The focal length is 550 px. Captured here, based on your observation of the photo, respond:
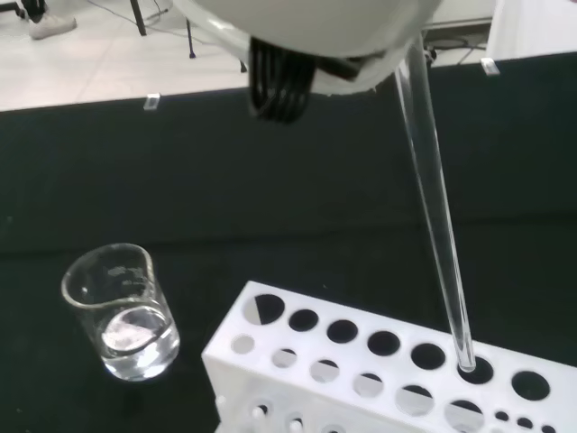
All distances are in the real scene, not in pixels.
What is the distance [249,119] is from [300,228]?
0.246 m

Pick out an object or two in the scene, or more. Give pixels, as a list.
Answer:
- rod [437,207]

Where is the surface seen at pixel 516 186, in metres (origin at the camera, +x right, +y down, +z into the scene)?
(0.241, -0.033, 0.595)

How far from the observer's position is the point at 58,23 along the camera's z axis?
3055 mm

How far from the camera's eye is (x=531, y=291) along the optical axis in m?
0.486

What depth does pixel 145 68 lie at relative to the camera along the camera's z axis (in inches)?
103.26

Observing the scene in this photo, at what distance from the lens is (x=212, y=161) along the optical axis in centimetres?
69.6

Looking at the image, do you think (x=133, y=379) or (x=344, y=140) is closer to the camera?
(x=133, y=379)

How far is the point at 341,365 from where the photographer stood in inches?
13.71

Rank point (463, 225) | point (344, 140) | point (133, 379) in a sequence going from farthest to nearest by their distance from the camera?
1. point (344, 140)
2. point (463, 225)
3. point (133, 379)

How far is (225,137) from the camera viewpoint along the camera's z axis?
0.735 m

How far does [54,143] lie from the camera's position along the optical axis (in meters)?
0.773

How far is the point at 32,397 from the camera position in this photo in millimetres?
463

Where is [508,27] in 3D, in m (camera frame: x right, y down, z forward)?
(0.585, -0.511, 1.495)

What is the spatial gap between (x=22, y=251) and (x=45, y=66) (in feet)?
8.103

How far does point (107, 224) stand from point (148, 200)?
54 millimetres

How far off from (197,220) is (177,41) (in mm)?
2428

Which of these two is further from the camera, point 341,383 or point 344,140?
point 344,140
